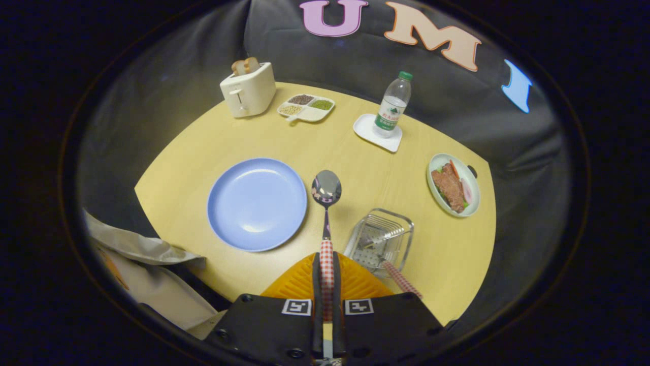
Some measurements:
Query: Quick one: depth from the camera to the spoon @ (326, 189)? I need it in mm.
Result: Around 196 mm.
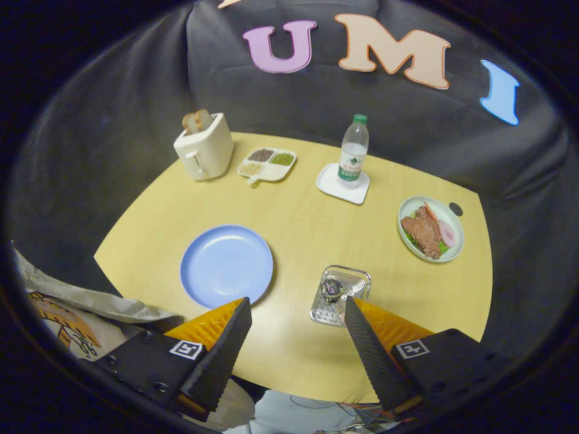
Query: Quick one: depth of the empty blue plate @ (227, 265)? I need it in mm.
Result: Around 395 mm.
